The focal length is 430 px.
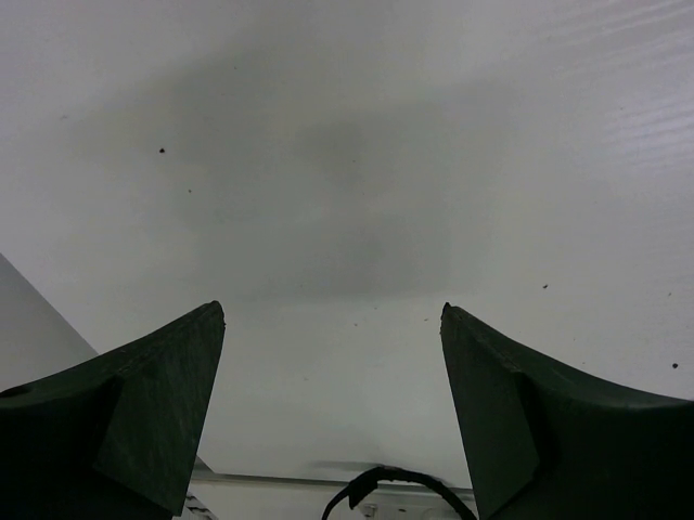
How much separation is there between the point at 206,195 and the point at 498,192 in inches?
5.57

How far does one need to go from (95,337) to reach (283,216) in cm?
21.4

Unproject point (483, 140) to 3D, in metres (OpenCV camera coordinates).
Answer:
(0.052, -0.048, 0.167)

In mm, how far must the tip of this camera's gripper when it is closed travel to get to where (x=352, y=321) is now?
101

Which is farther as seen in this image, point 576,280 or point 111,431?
point 576,280

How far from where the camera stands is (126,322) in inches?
11.95

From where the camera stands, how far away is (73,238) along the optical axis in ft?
0.858

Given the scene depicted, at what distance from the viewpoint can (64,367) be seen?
38.1cm

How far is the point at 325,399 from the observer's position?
0.998ft

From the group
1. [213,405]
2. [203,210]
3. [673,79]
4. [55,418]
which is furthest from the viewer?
[213,405]

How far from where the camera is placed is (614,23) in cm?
13.5

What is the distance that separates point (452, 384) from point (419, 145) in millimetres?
96

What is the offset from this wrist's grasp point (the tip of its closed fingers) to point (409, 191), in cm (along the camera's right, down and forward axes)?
(3.3, -4.9, 4.0)

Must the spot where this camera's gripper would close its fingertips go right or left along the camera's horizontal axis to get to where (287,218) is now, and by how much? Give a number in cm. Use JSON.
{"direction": "left", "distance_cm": 2.5}

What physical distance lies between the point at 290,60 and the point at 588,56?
10.7 centimetres

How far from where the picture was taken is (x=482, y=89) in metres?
0.156

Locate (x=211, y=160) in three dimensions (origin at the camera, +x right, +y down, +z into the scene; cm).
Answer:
(-6.7, -4.8, 20.3)

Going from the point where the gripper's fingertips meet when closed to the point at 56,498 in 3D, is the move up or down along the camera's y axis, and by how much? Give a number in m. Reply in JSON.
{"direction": "down", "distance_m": 0.020}

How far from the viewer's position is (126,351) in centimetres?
9.9

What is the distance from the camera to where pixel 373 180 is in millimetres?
190

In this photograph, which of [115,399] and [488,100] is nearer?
[115,399]

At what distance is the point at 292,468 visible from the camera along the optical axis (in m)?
0.387

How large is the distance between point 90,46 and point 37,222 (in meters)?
0.132

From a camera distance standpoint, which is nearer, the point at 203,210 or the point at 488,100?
the point at 488,100

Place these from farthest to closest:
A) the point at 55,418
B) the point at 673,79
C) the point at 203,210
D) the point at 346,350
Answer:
the point at 346,350, the point at 203,210, the point at 673,79, the point at 55,418

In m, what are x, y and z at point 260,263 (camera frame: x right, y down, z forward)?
(-0.050, 0.002, 0.237)

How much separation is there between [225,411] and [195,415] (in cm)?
24.8
